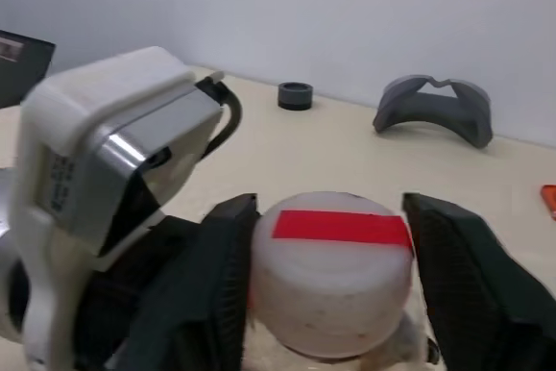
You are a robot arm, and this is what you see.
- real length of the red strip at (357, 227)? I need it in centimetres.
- approx. 3.2 cm
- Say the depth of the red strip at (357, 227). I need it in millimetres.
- approx. 92 mm
